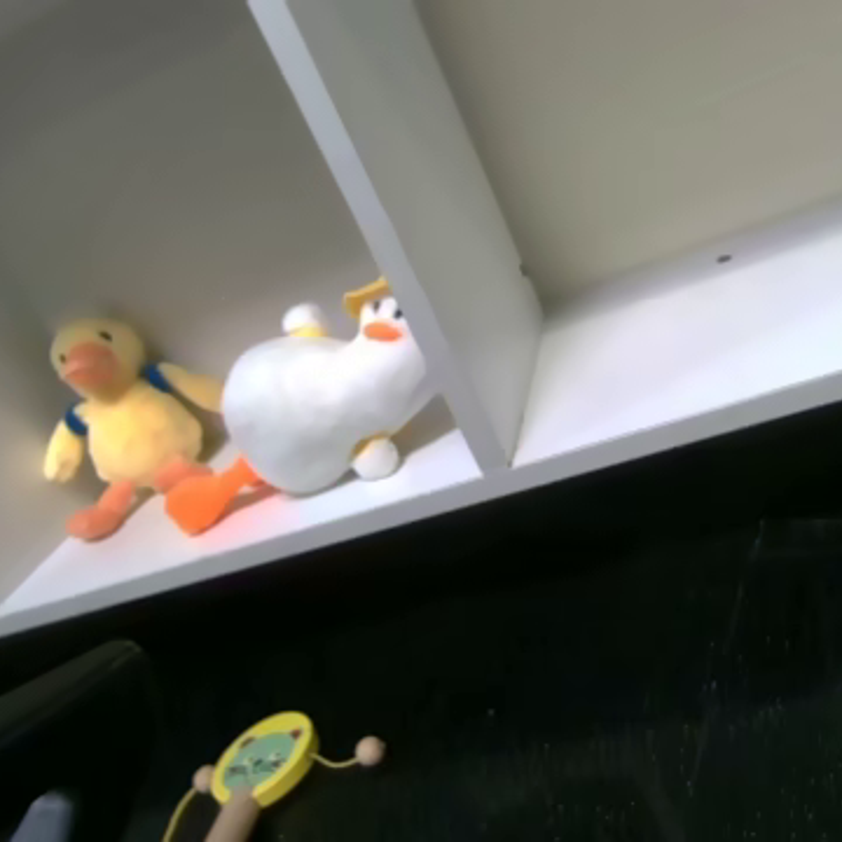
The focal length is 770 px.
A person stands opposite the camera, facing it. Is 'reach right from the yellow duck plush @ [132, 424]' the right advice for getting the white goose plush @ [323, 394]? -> no
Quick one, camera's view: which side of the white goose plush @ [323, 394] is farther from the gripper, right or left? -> left
